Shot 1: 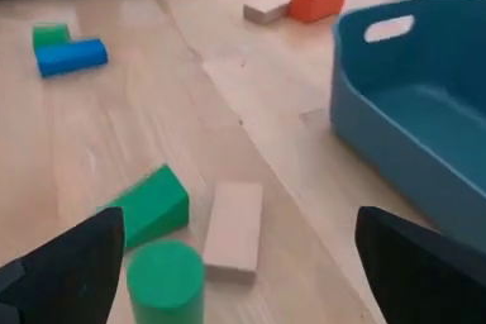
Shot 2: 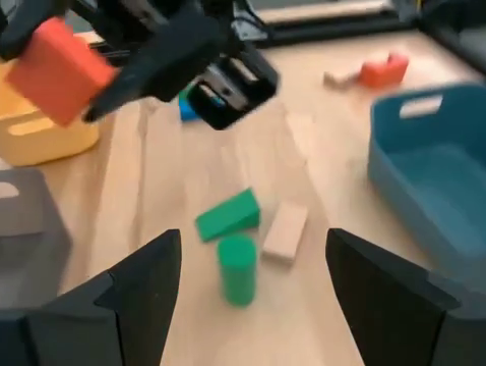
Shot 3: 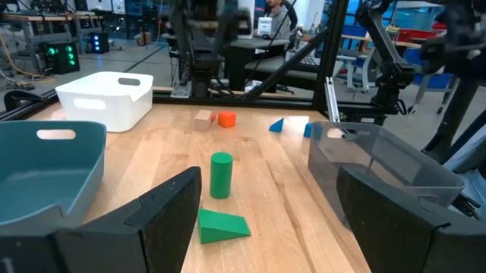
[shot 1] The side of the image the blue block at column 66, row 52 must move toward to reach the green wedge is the right.
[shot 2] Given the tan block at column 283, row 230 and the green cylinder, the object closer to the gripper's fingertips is the green cylinder.
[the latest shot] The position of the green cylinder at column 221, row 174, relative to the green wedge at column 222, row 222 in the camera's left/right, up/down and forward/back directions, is 6 mm to the left, 50 mm up and 43 mm forward.
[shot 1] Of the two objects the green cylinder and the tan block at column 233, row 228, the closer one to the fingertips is the green cylinder.
